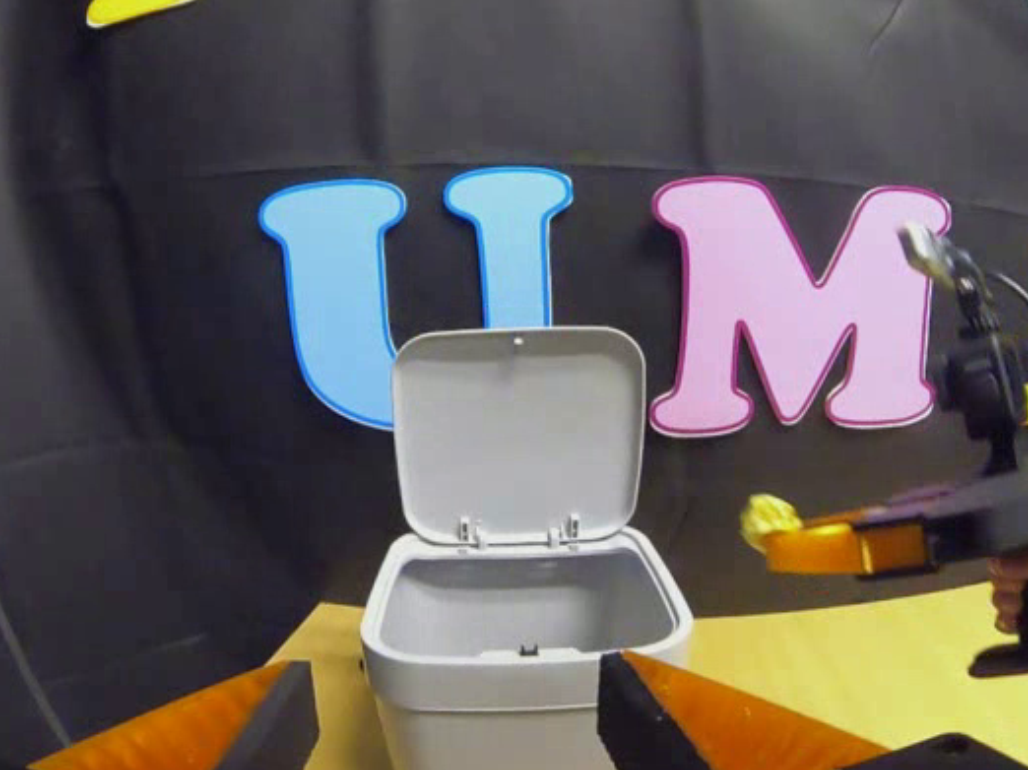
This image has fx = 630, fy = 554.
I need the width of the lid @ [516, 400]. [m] About 0.197m
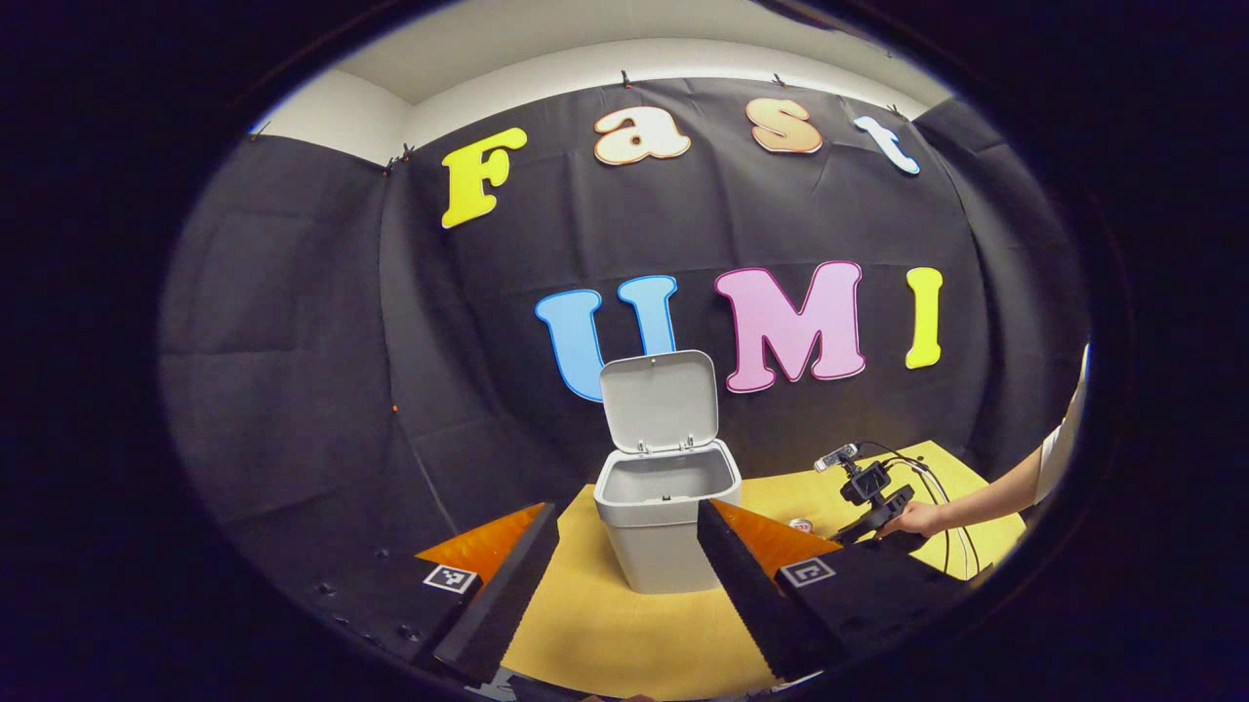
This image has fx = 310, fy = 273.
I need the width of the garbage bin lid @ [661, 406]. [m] About 0.199m
